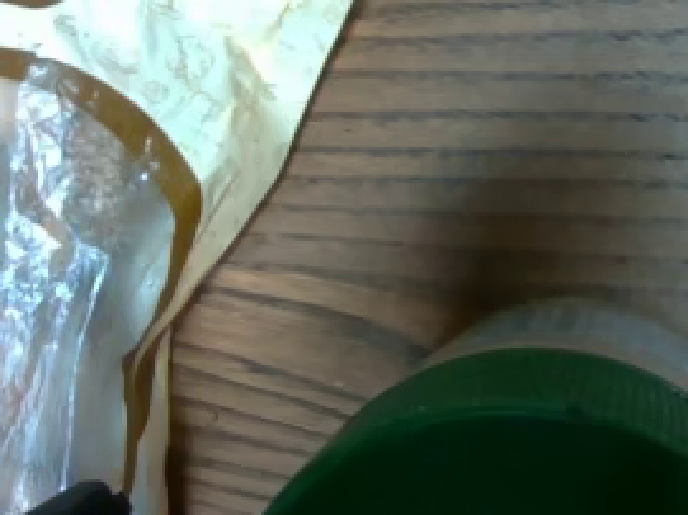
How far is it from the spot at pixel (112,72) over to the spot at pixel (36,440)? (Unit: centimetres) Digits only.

6.4

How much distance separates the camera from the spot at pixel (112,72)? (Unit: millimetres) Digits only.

149

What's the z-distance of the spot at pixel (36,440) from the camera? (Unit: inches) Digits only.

6.1

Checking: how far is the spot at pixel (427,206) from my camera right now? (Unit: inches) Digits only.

6.5

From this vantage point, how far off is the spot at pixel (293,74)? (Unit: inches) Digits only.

6.4

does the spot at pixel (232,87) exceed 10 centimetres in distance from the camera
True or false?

True

